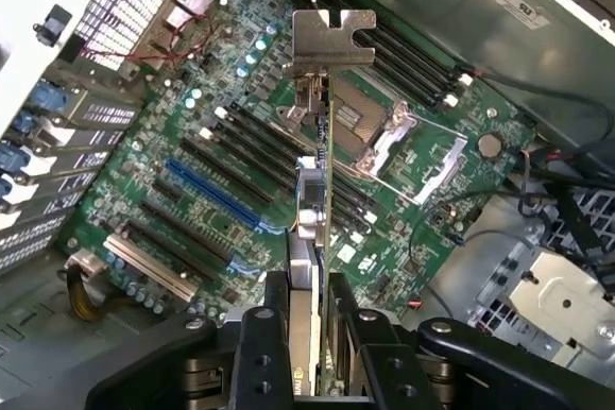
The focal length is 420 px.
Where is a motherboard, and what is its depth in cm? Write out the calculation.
Position in the image: (195, 188)
Edge pixels: (143, 68), (432, 274)
Apparent span = sqrt((432 - 143)^2 + (274 - 68)^2) = 355 px
Real span ≈ 29.7 cm
Depth = focal length * real span / apparent span = 420 * 29.7 / 355 = 35.1 cm
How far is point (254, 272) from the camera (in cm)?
35.6
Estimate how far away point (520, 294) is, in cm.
27.8
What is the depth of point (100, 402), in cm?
7.6
